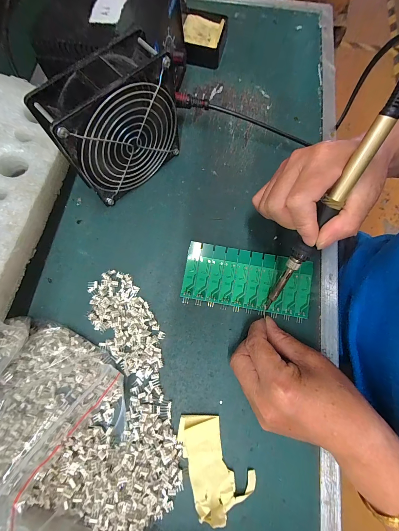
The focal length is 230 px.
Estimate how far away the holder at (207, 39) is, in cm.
34.4
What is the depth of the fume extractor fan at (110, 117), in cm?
24.1
